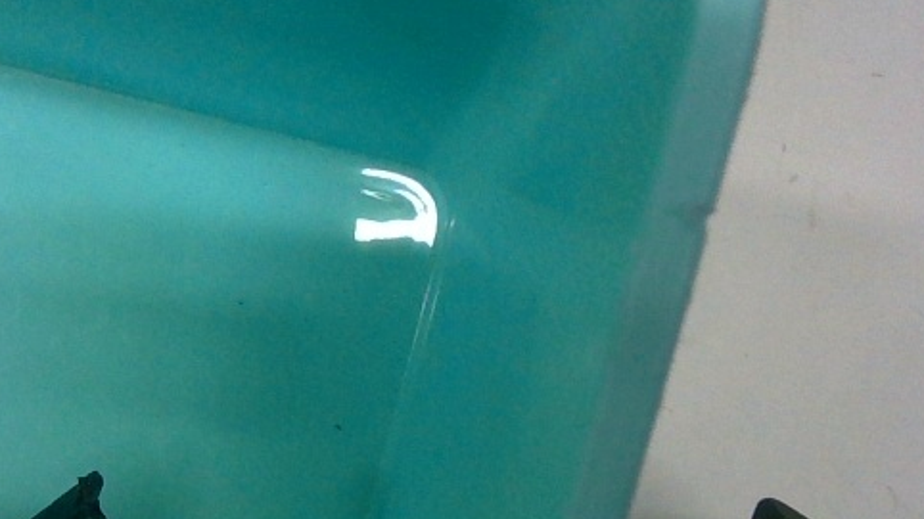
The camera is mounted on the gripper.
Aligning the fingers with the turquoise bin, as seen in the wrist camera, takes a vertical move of two centimetres up.
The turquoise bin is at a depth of fourteen centimetres.
